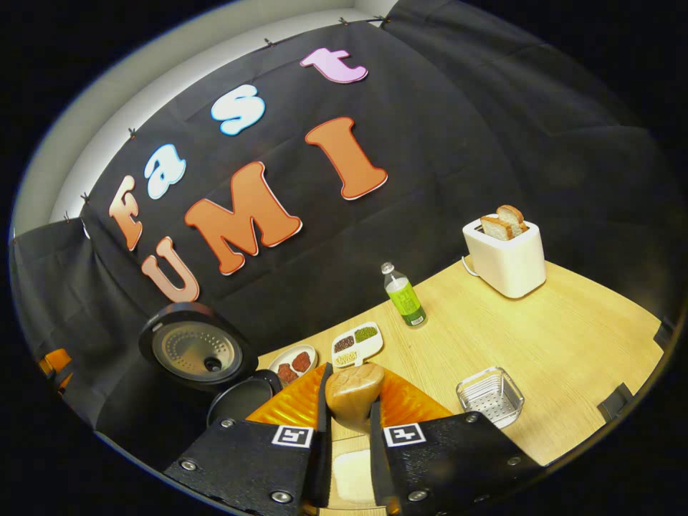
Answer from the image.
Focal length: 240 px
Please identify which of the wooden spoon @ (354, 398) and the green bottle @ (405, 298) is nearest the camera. The wooden spoon.
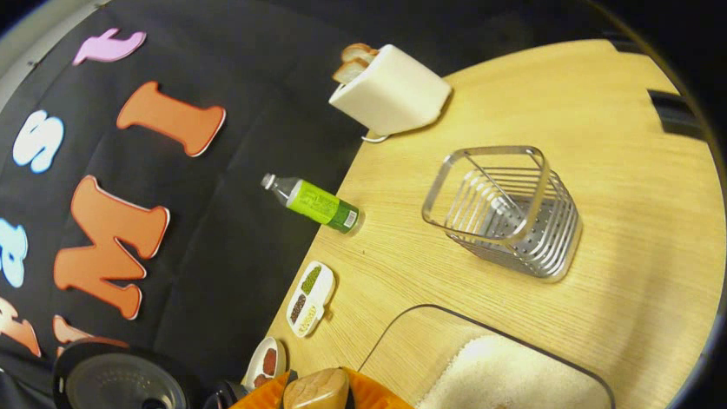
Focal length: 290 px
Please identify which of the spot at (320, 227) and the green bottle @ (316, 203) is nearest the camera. The green bottle @ (316, 203).
